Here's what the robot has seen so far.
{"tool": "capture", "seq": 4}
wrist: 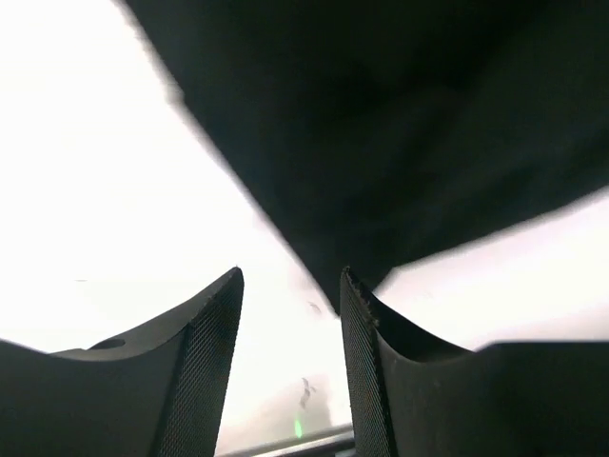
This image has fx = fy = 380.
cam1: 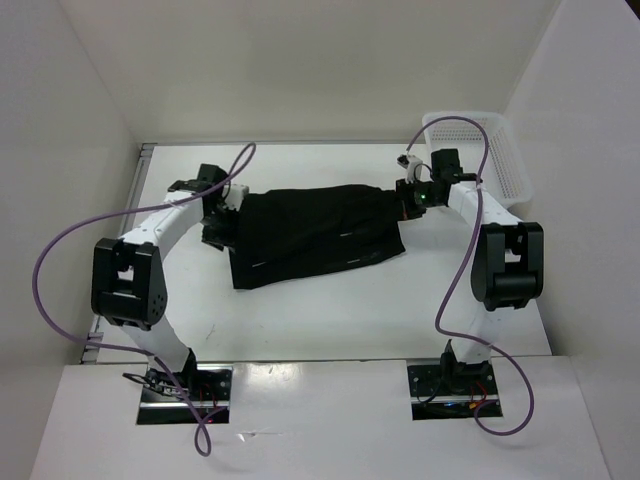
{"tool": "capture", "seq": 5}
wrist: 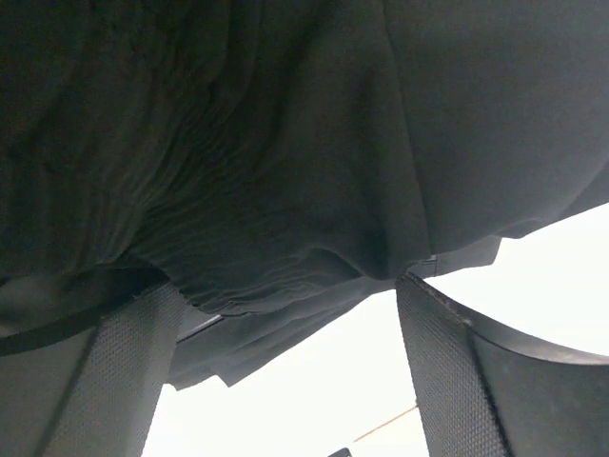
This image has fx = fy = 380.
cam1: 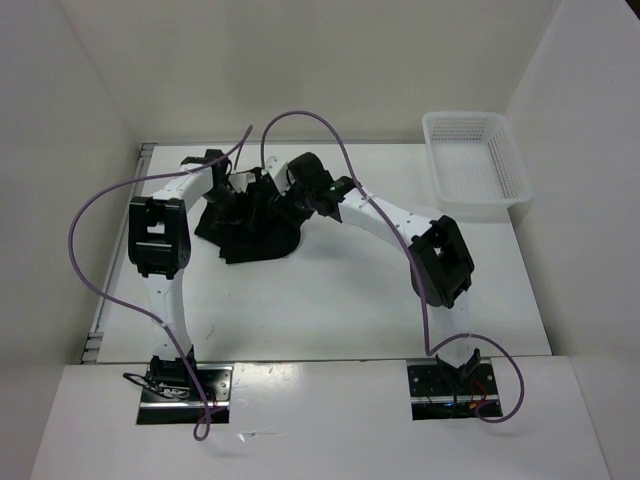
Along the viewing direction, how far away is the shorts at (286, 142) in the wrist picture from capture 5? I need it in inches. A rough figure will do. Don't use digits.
Four inches
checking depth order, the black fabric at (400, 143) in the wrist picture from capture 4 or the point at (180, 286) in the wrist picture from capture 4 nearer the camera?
The black fabric at (400, 143) in the wrist picture from capture 4
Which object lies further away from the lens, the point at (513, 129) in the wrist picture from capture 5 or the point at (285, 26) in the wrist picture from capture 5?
The point at (513, 129) in the wrist picture from capture 5
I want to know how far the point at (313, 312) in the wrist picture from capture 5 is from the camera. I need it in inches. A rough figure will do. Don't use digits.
Seven inches
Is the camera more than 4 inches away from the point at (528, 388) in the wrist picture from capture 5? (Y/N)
N
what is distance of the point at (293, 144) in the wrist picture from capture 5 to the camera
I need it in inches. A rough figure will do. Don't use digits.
Four inches
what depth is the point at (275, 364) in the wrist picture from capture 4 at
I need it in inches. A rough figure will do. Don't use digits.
Eleven inches
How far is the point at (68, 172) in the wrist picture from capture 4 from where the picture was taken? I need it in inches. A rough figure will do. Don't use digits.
Seven inches
